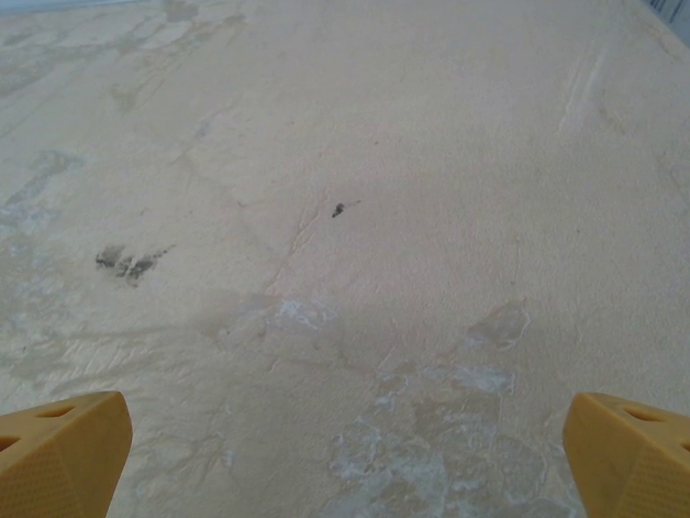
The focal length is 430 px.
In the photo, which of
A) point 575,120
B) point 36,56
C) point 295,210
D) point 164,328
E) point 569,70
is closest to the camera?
point 164,328

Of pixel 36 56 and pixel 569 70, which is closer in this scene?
pixel 569 70

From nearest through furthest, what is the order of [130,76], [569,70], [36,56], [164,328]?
[164,328] → [569,70] → [130,76] → [36,56]

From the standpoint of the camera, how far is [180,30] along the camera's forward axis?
31.7 centimetres

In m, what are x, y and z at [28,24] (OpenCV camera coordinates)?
(-0.252, -0.186, 0.339)

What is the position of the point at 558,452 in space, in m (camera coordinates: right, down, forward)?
(0.069, 0.062, 0.138)

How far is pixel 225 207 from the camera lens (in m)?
0.210

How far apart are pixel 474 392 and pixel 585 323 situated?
5.2 centimetres

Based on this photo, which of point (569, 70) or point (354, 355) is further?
point (569, 70)

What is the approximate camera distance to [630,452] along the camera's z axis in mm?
75

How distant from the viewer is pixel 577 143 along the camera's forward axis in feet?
0.720

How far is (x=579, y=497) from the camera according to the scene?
0.429 ft

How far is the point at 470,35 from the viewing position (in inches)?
11.22

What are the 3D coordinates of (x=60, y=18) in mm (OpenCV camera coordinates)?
(-227, -193, 341)

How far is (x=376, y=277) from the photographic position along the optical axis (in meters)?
0.181

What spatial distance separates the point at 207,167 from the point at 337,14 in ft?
0.556

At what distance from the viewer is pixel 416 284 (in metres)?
0.178

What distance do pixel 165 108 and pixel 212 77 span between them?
0.126 feet

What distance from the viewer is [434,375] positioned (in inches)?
6.12

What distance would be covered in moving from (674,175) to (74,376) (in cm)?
27.5

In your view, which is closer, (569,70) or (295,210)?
(295,210)

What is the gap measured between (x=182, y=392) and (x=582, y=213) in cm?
18.3

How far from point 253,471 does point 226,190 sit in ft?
0.431
